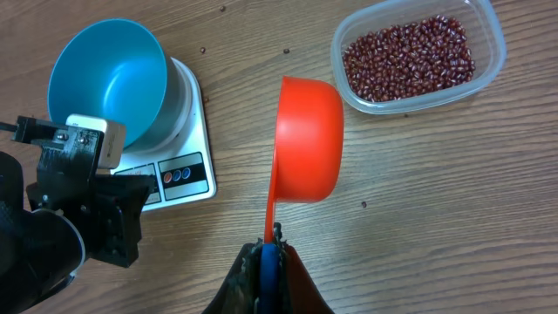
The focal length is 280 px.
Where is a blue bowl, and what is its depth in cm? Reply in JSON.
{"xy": [113, 83], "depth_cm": 40.0}
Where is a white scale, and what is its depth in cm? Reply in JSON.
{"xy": [177, 161], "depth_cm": 38.7}
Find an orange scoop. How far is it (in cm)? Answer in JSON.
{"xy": [309, 129], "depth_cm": 11.3}
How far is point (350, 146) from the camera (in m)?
0.360
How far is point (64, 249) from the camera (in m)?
0.209
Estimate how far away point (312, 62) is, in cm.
38.5
